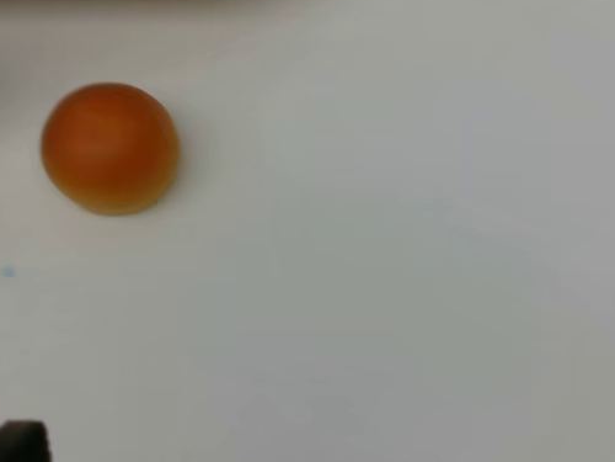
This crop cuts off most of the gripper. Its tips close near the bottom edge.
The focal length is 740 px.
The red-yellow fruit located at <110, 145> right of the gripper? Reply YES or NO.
NO
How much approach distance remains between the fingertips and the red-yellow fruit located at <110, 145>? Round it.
Looks like 0.24 m.
